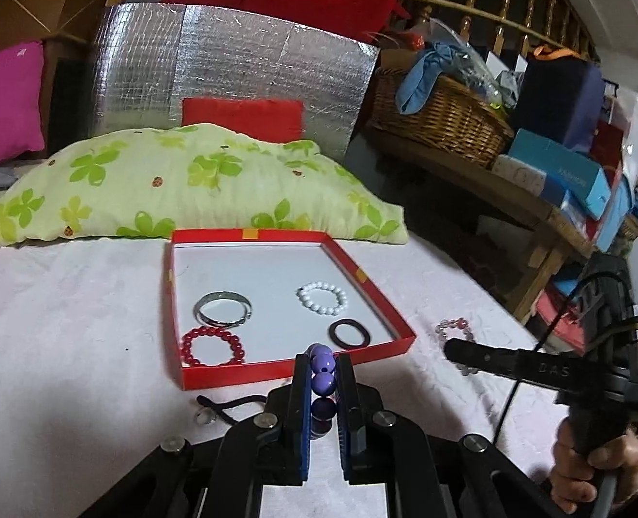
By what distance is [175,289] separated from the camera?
0.33 m

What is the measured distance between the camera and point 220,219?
0.47 metres

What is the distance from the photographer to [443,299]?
0.51m

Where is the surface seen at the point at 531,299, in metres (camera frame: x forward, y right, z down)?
(0.672, 0.598, 0.099)

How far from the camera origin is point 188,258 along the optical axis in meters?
0.40

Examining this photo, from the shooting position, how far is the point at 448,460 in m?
0.06

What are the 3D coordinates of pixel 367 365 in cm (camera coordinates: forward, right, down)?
(31.0, 5.4, 11.7)

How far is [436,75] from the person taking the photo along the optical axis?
644 mm

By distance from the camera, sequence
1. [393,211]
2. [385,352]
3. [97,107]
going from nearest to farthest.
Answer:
[385,352] < [393,211] < [97,107]

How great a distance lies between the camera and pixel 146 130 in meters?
0.51

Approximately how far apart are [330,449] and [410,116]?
2.688 ft

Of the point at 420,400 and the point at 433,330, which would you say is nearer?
the point at 420,400

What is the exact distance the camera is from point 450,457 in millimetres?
58

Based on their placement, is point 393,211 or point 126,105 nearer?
point 393,211

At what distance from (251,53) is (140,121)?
0.44 metres

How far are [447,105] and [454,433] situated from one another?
0.78m

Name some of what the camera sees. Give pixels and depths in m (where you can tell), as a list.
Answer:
- white bead bracelet [322, 298]
- red tray [289, 369]
- wicker basket [444, 114]: 0.700 m
- silver bangle [223, 309]
- dark hair tie [351, 333]
- purple bead bracelet [321, 379]

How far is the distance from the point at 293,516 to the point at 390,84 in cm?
97.9
